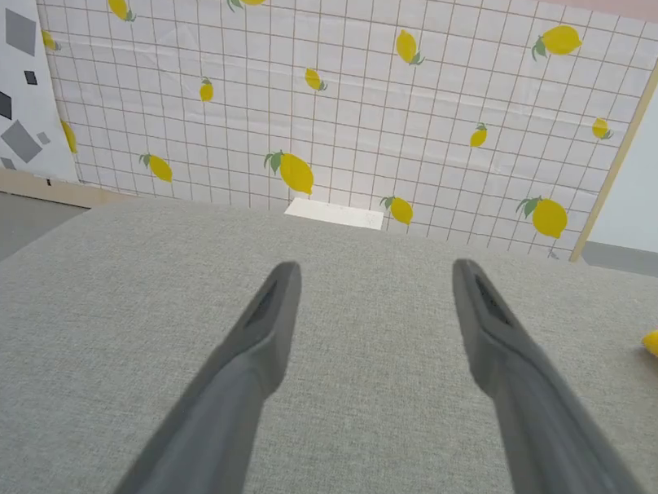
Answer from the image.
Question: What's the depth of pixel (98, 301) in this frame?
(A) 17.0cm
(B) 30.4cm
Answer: (B)

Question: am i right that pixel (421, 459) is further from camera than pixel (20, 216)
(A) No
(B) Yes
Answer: (A)

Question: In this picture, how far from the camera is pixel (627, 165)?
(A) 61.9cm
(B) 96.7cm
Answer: (B)

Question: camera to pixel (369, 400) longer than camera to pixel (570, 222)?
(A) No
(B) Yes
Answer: (A)

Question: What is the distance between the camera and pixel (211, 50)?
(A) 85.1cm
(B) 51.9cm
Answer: (A)

